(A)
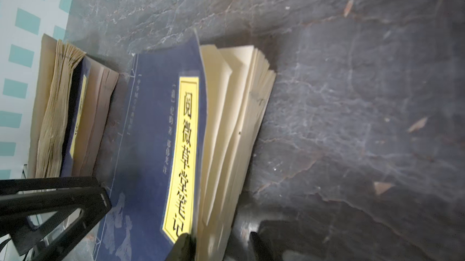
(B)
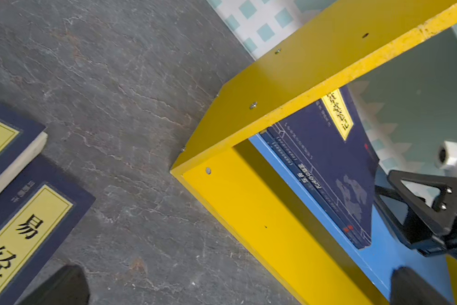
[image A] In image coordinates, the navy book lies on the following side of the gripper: left.
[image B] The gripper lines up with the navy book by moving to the right.
